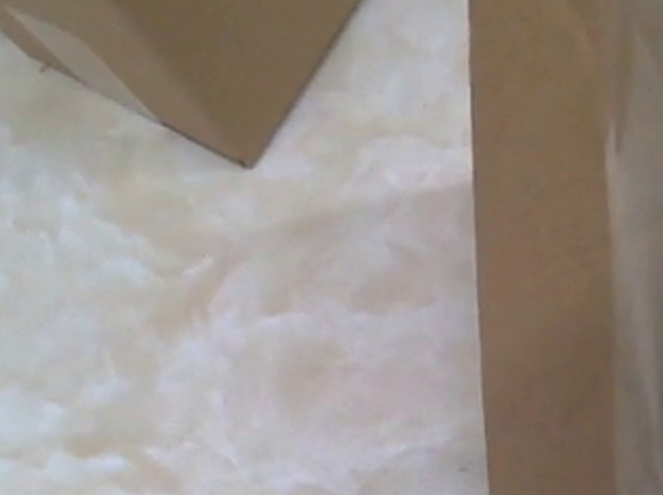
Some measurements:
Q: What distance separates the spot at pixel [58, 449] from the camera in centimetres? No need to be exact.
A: 34cm.
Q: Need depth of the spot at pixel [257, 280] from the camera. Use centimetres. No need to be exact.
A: 34cm.
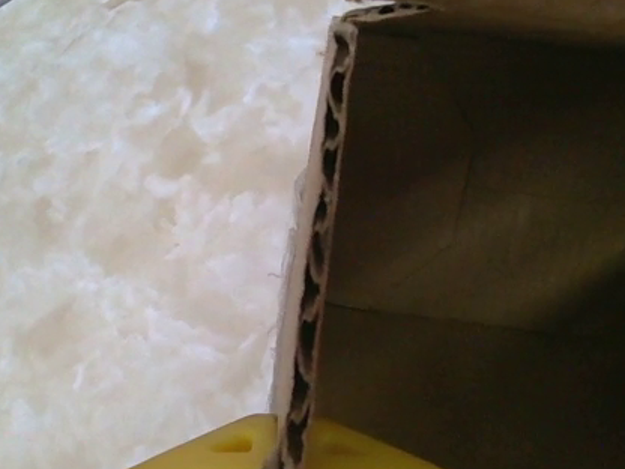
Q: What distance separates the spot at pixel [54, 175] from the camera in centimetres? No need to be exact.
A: 41cm.
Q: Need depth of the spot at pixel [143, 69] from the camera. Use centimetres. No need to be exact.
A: 42cm.
